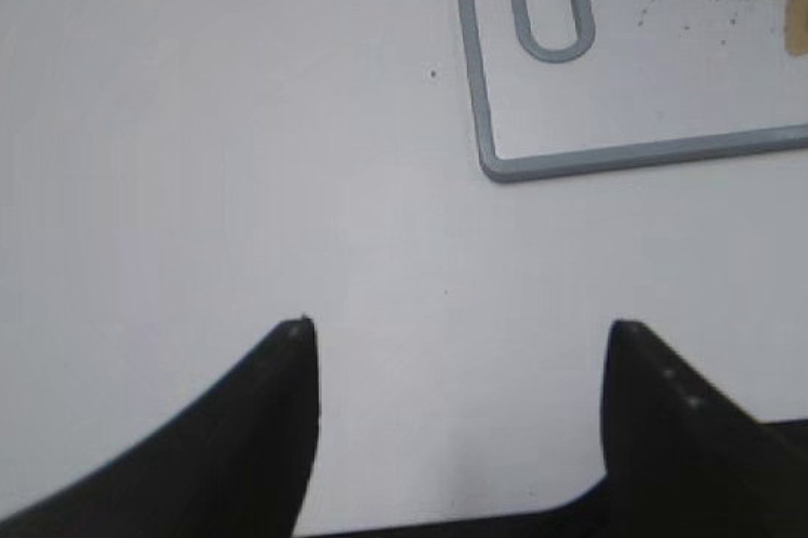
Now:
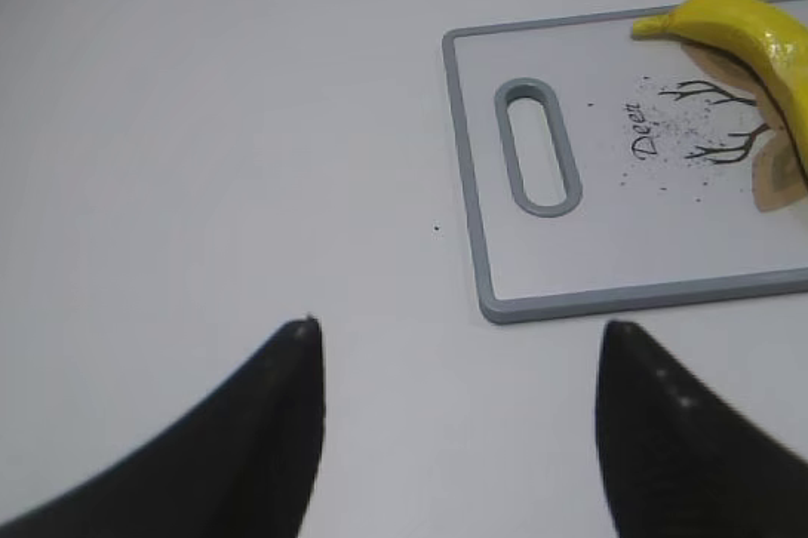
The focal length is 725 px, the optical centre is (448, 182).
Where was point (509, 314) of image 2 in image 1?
[511, 175]
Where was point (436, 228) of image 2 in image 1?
[433, 74]
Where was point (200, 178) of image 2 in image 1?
[165, 12]
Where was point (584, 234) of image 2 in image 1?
[596, 83]
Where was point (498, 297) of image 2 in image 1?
[500, 156]
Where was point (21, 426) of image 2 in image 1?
[10, 290]
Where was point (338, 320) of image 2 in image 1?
[330, 179]
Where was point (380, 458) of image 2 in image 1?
[379, 322]
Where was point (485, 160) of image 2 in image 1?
out of view
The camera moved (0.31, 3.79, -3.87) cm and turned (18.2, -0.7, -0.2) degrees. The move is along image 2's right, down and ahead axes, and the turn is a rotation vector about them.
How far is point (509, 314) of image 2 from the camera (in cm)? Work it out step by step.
Same point in image 1: (511, 175)
Lens distortion: small
Without the rotation = (511, 175) rotated by (-18.2, 0.7, 0.2) degrees = (523, 413)
Parallax in y = 413 - 314 = 99 px
Pixels from centre = 413 - 182 = 231 px
Depth = (focal length × move down - pixels from centre × move ahead) / parallax = (725 × 3.79 - 231 × (-3.87)) / 99 = (2747.75 - (-893.97)) / 99 = 3641.72 / 99 = 36.8 cm
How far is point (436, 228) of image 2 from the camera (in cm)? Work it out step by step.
Same point in image 1: (433, 74)
Lens distortion: small
Without the rotation = (433, 74) rotated by (-18.2, 0.7, 0.2) degrees = (442, 306)
Parallax in y = 306 - 228 = 78 px
Pixels from centre = 306 - 182 = 124 px
Depth = (focal length × move down - pixels from centre × move ahead) / parallax = (725 × 3.79 - 124 × (-3.87)) / 78 = (2747.75 - (-479.88)) / 78 = 3227.63 / 78 = 41.4 cm
